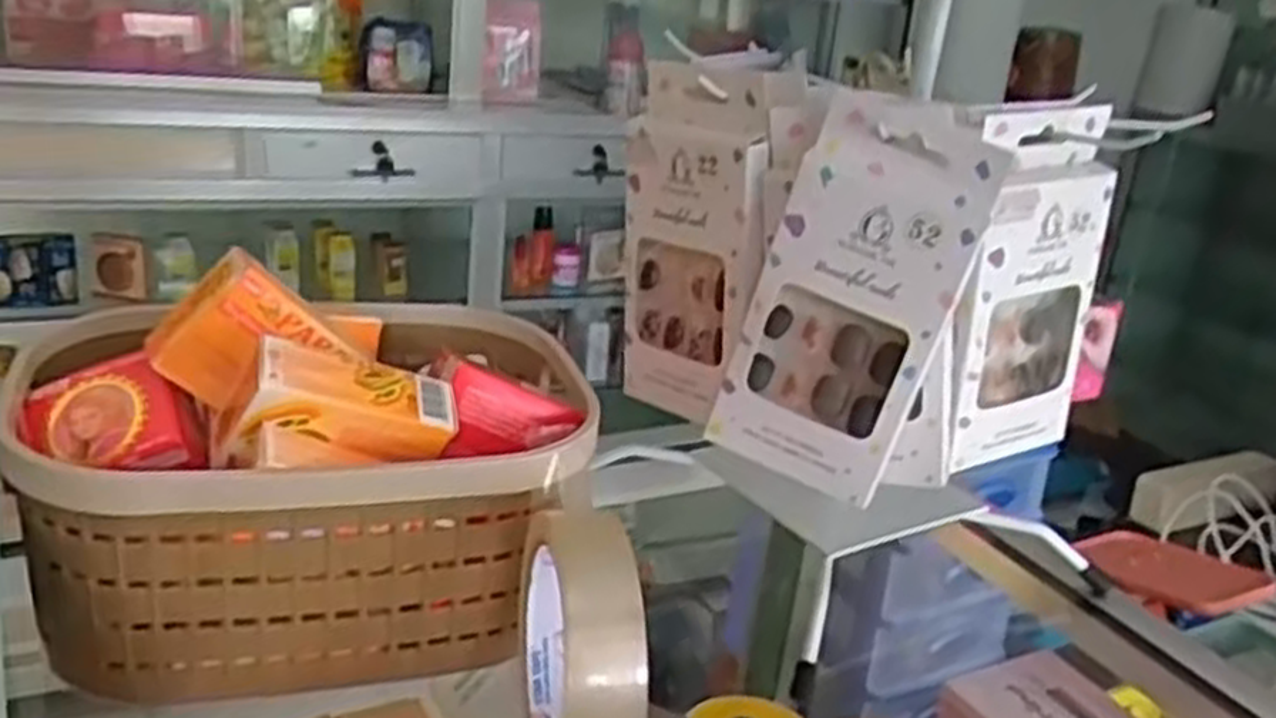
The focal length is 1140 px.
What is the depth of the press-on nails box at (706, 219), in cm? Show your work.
Opposite edges: (730, 68), (644, 403)
Actual span: about 13.9 cm
Span in the image = sqrt((730 - 644)^2 + (403 - 68)^2) = 346 px
Depth = focal length * actual span / span in the image = 1140 * 13.9 / 346 = 45.8 cm
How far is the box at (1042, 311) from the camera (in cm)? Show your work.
Opposite edges: (1055, 103), (1010, 458)
Actual span: about 14.0 cm
Span in the image = sqrt((1055 - 1010)^2 + (458 - 103)^2) = 358 px
Depth = focal length * actual span / span in the image = 1140 * 14.0 / 358 = 44.6 cm
